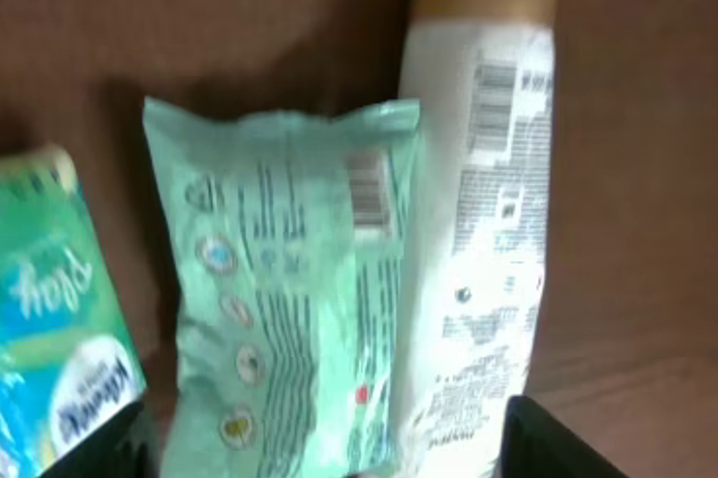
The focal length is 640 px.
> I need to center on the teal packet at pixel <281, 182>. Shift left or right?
Looks like left.
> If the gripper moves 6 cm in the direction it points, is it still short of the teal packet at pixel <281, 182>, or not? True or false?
true
